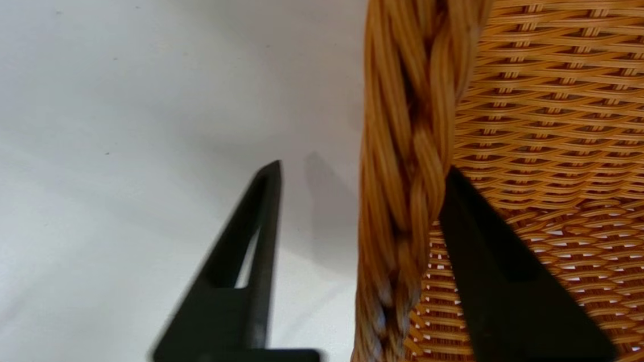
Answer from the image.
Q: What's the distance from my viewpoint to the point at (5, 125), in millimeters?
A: 143 mm
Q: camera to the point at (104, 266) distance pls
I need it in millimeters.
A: 191 mm
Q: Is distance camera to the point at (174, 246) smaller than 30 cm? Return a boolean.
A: True
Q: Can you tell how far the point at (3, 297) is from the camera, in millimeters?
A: 196 mm
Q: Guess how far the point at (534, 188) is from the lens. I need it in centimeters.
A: 18.1 cm
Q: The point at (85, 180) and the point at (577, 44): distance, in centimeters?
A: 21.2 cm
